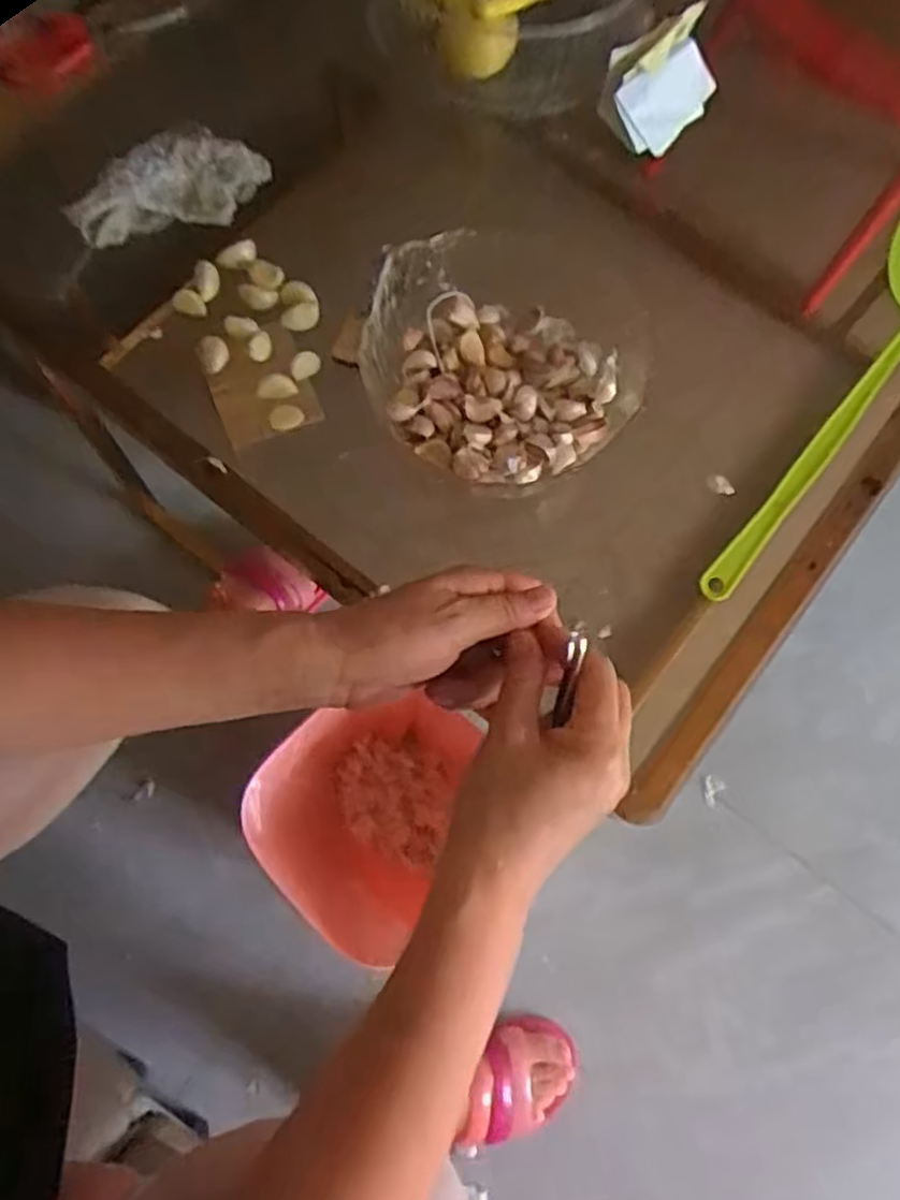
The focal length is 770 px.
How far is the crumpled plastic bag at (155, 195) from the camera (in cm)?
58.7
